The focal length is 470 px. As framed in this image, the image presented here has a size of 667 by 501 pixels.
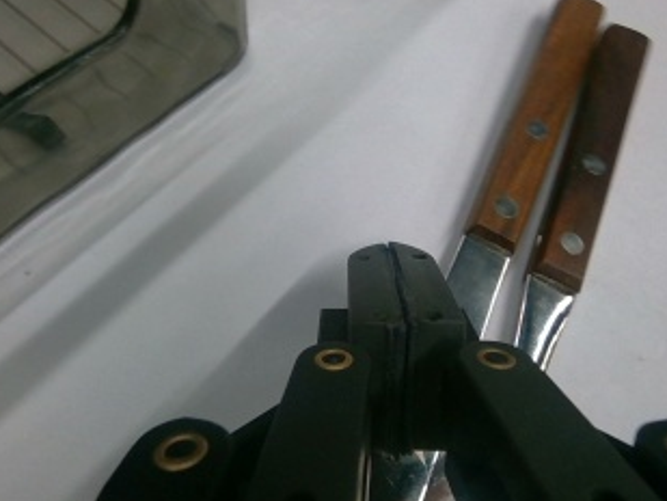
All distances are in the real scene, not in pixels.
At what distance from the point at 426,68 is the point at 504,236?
0.204 ft

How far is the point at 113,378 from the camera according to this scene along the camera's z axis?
0.10 m

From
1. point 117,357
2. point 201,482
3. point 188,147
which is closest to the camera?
point 201,482

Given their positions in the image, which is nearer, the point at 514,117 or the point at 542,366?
the point at 542,366

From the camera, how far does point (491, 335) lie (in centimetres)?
11.0

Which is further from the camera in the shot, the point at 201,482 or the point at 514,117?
the point at 514,117

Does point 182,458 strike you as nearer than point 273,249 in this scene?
Yes

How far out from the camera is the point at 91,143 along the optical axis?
0.358 ft

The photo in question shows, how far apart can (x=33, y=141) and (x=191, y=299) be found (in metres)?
0.05

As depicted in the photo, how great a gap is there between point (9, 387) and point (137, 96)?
69 millimetres

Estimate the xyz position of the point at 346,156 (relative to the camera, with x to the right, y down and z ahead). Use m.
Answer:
(0.004, -0.025, 0.127)

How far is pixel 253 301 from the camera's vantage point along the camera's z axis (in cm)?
10.9

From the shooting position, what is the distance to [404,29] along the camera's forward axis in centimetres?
14.8

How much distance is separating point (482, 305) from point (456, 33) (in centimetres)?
9.3

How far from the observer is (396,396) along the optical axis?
2.94 inches

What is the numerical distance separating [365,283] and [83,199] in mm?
75

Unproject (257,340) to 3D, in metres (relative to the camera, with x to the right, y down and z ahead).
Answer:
(-0.017, 0.020, 0.105)

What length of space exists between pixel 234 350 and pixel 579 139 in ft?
0.35

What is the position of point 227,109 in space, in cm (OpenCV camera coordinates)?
(-2.9, -3.9, 12.9)

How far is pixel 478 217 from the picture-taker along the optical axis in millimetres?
112

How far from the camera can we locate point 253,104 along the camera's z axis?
0.427 feet

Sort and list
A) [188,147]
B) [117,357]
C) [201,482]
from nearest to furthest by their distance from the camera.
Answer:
[201,482] → [117,357] → [188,147]

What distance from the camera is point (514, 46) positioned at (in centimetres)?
15.0
